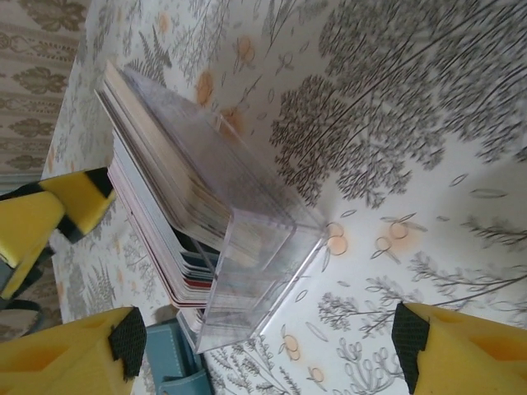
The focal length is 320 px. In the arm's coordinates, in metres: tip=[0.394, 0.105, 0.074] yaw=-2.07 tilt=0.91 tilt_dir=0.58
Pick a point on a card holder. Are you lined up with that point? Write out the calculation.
Card holder: pixel (178, 370)
Spot straight below the gripper: (377, 275)
Error right in the image ~ -0.148 m
Error up in the image ~ -0.100 m
Image right, in the arm's axes = (cos(yaw), sin(yaw)) = (cos(-2.07), sin(-2.07)) = (-0.479, -0.878)
Image up, in the arm's axes = (-sin(yaw), cos(yaw)) = (0.878, -0.479)
Move = error right * image right + error up * image up = -0.148 * (-0.479, -0.878) + (-0.100) * (0.878, -0.479) = (-0.017, 0.178) m
Goal = tip + move = (0.394, 0.105) + (-0.017, 0.178) = (0.377, 0.283) m
Length of the move = sqrt((-0.017)**2 + 0.178**2) = 0.179 m
Lined up (within 0.02 m)? 0.179 >= 0.02, so no
